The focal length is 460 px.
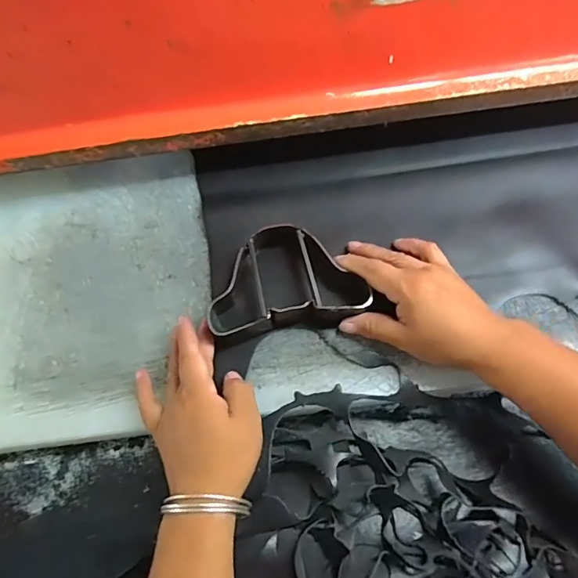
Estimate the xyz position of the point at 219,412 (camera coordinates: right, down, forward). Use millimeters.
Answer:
(-52, 92, 347)

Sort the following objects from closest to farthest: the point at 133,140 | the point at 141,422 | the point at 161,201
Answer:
the point at 141,422 < the point at 133,140 < the point at 161,201

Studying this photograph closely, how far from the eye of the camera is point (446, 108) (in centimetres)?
45.5

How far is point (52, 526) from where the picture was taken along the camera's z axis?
0.393 meters

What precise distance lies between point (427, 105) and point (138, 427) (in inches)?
15.64

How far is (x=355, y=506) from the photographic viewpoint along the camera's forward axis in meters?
0.390

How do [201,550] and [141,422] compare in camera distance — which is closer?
[201,550]

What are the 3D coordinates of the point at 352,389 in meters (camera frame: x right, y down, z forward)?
(0.055, 0.087, 0.399)

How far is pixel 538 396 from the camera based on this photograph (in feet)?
1.109

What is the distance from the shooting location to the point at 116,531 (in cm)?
38.9

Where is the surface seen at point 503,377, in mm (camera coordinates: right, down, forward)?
(161, 67, 348)

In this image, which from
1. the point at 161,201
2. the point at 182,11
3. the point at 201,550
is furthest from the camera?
the point at 161,201

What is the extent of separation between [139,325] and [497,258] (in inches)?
13.75

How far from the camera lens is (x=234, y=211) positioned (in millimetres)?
480

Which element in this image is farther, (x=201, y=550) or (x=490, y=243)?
(x=490, y=243)

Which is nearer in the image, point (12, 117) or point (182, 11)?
point (182, 11)

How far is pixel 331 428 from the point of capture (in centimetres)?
40.3

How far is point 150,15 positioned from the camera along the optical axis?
0.353 meters

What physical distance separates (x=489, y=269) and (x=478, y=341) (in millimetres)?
123

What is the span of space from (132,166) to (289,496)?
365 millimetres

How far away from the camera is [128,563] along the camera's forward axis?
14.85 inches

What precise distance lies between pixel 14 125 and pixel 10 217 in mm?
100

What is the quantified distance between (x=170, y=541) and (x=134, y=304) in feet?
0.692
